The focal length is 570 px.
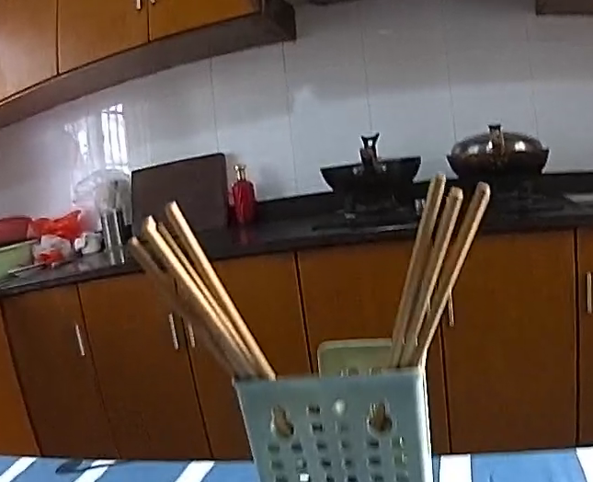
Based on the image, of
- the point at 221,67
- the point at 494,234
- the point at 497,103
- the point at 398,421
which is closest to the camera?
the point at 398,421

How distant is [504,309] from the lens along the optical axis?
4.677 feet

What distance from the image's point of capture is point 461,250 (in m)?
0.327

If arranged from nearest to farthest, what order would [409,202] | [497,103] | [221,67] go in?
[409,202]
[497,103]
[221,67]

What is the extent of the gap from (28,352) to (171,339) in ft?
2.036

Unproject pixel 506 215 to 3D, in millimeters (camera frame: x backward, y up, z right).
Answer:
(-1440, 79, 549)

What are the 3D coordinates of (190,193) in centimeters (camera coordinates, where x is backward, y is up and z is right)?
(-217.1, 19.0, -40.9)

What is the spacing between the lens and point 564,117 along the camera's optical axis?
1.845 meters

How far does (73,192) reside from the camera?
2.409m

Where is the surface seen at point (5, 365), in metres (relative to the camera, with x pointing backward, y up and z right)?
(-1.855, -0.385, -1.082)

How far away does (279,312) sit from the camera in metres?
1.588

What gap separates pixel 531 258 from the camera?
139.1 cm

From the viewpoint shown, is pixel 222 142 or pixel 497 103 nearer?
pixel 497 103

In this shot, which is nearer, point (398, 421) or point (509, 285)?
point (398, 421)

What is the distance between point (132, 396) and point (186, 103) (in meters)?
1.139

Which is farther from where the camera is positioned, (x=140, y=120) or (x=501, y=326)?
(x=140, y=120)

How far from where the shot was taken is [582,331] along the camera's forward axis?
1.374 m

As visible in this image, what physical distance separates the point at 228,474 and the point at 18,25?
6.980 ft

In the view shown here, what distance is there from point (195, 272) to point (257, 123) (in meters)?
1.849

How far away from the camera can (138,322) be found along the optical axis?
1.712m

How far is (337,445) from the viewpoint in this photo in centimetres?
37.3

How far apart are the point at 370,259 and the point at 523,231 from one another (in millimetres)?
412

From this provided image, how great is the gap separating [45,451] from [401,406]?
1.993 meters
